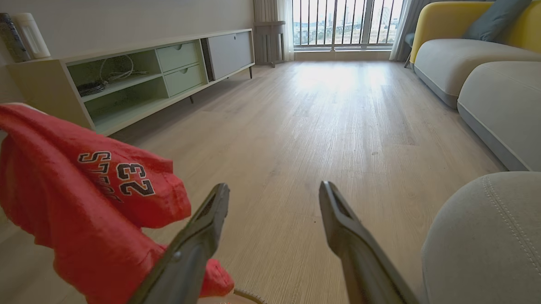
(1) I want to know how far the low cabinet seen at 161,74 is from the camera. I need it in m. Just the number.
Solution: 1.41
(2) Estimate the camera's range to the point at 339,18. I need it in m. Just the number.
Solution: 3.35
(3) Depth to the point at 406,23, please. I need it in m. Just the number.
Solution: 2.85
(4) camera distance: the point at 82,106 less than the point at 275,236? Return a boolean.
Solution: False
